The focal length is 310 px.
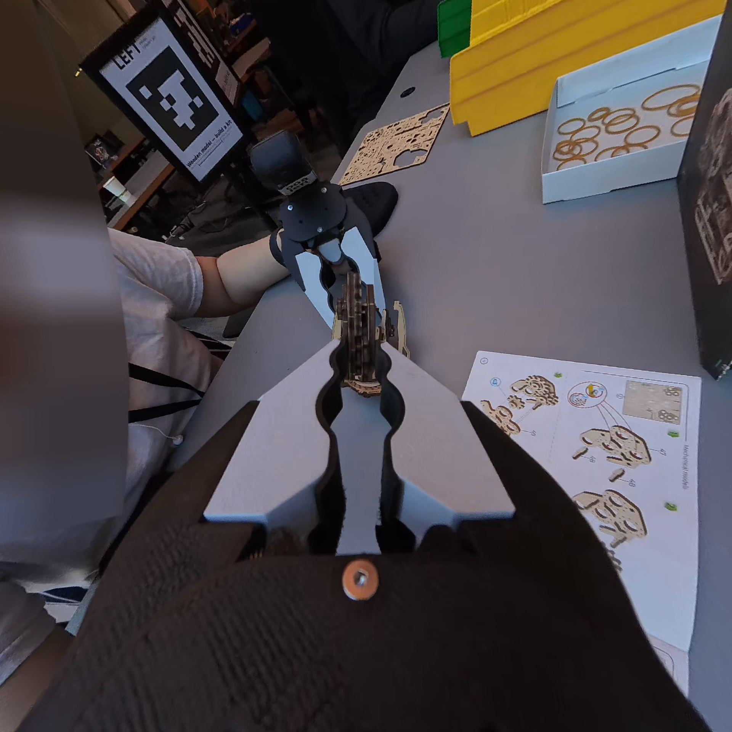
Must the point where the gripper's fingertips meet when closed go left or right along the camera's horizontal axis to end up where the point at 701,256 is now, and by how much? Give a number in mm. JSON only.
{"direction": "right", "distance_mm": 227}

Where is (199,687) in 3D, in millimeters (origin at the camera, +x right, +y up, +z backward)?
(-22, -42, -40)

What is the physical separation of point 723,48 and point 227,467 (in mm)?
347

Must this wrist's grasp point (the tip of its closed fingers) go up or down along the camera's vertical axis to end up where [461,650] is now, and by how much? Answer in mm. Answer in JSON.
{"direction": "down", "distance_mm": 53}

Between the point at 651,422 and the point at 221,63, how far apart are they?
1.403 meters

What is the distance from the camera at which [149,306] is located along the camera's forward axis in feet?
1.336

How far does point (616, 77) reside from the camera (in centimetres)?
35.5

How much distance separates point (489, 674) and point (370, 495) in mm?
230

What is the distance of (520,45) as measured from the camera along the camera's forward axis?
0.354 metres

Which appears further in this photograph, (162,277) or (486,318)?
(162,277)

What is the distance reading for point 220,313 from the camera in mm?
534

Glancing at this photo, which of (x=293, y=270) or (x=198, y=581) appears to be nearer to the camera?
(x=198, y=581)

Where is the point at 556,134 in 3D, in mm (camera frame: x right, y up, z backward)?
(231, 281, -372)

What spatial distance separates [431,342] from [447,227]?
17.2 cm

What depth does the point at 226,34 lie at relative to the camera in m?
4.002

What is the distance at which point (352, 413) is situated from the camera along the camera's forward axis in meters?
0.311

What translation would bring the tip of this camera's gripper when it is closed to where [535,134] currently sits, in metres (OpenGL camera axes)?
(0.219, 0.284, -0.240)

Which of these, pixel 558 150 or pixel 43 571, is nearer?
pixel 43 571

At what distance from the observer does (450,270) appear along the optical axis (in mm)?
346

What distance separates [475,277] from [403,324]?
0.371ft

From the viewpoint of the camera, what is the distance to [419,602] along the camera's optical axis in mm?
48

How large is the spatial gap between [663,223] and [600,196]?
0.066 meters

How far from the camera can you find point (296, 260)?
1.089 feet

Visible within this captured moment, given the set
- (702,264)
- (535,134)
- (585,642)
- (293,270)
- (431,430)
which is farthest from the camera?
(535,134)

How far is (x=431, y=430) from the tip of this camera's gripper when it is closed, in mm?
78

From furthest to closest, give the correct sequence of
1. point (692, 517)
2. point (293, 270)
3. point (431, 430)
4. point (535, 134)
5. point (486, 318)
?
point (535, 134)
point (293, 270)
point (486, 318)
point (692, 517)
point (431, 430)

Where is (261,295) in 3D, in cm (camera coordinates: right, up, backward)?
(-18.1, 12.2, -53.2)
